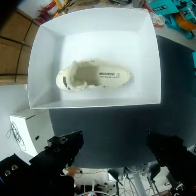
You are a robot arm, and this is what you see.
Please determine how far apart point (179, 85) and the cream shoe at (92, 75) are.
16.1 in.

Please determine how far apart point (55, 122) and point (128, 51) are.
17.3 in.

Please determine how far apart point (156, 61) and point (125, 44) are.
6.4 in.

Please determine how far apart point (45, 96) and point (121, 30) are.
16.1 in.

